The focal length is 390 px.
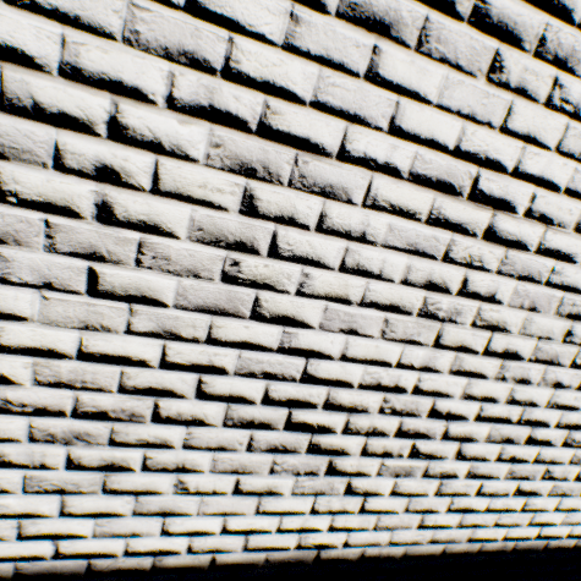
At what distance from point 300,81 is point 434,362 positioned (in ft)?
3.91

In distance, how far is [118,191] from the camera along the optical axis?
1.09 meters

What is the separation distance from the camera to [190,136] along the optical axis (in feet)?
3.51

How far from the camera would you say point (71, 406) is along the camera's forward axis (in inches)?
52.7

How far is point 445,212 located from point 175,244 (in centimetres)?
92

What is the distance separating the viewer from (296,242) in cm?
127

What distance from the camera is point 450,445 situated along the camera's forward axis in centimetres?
188

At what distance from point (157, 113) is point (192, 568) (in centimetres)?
189

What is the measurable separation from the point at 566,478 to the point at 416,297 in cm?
165

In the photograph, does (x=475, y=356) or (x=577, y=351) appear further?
(x=577, y=351)

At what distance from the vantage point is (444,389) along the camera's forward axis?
5.61 ft

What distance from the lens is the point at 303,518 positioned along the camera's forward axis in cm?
185

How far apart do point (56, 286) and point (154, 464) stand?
30.7 inches

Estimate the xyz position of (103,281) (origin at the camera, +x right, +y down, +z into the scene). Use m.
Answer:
(-0.56, -0.03, 1.19)

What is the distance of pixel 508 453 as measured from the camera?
6.57 feet

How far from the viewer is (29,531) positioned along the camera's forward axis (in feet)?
4.99

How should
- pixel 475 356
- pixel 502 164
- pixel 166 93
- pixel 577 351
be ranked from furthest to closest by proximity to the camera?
pixel 577 351, pixel 475 356, pixel 502 164, pixel 166 93

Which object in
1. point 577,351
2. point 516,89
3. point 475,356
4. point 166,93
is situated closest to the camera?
point 166,93

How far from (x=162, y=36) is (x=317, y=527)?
2042 millimetres

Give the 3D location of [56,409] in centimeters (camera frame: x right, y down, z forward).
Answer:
(-78, 39, 133)

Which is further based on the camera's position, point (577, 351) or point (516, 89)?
point (577, 351)

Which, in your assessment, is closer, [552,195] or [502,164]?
[502,164]

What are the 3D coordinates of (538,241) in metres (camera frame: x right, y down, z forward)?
(0.96, -0.19, 1.49)
